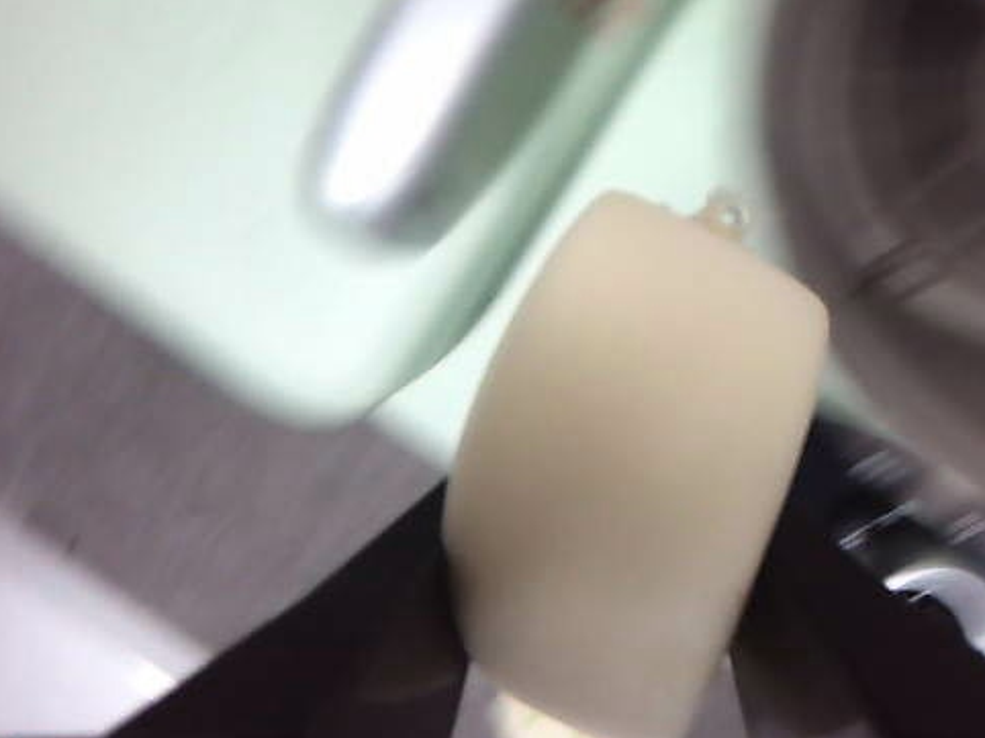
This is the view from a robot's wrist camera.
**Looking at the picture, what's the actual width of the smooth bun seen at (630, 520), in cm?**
3.1 cm.

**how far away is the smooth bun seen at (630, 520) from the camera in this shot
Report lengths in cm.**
8.4 cm.

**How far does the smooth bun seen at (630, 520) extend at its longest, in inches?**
2.0 in.

